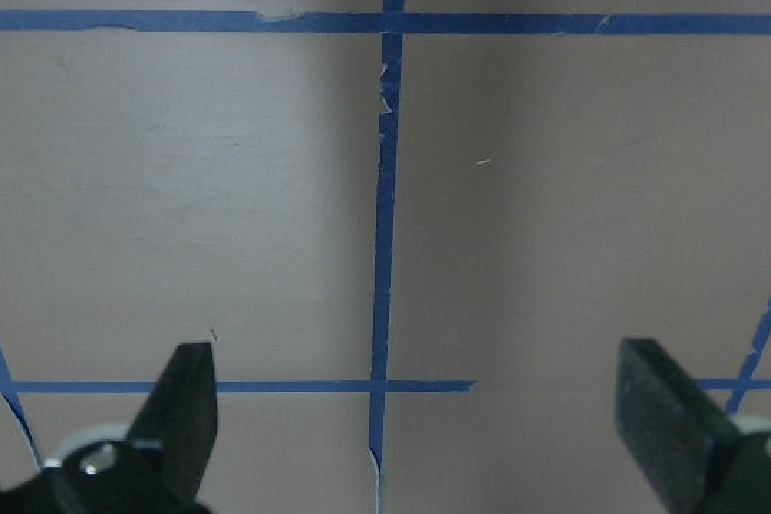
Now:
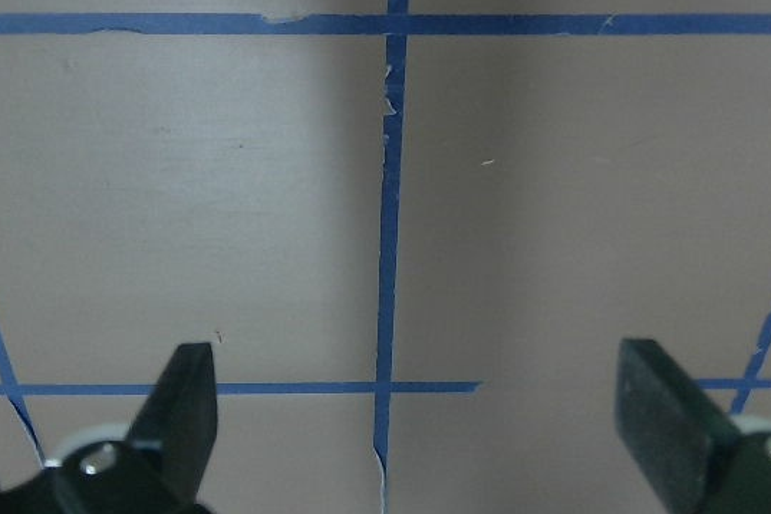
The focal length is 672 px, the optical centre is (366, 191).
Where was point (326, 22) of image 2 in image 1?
[322, 20]
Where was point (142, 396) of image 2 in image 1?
[140, 395]
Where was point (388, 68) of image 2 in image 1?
[384, 66]
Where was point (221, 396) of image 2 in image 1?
[220, 395]
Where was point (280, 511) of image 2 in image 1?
[275, 510]
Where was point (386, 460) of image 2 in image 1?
[382, 459]
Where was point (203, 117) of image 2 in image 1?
[198, 114]
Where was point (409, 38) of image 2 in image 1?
[405, 36]
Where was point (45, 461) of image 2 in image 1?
[43, 460]
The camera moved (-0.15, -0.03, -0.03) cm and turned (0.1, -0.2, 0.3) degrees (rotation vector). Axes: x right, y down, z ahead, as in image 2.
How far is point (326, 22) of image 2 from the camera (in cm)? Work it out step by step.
In image 1: (322, 20)
Lens distortion: small
With the camera's turn undone = (322, 20) rotated by (-0.1, 0.2, -0.3) degrees = (323, 22)
Disparity in x = 323 - 326 = -3 px, too small to triangulate
Depth by eye ≈ 31.5 cm
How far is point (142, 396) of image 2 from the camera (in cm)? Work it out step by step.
In image 1: (140, 395)
Lens distortion: small
With the camera's turn undone = (140, 395) rotated by (-0.1, 0.2, -0.3) degrees = (144, 397)
Disparity in x = 144 - 142 = 2 px, too small to triangulate
Depth by eye ≈ 43.4 cm
